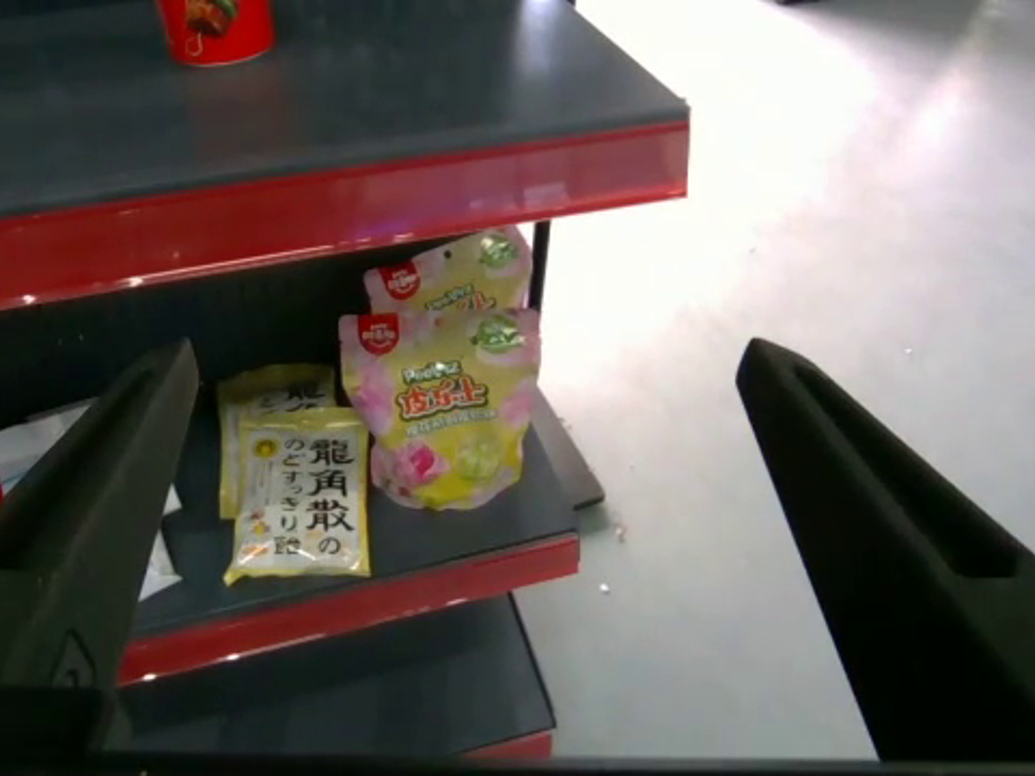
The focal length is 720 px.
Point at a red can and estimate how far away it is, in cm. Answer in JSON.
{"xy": [212, 39], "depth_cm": 42.0}
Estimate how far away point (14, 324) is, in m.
0.718
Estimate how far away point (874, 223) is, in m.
1.982
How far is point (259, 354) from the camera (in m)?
0.825
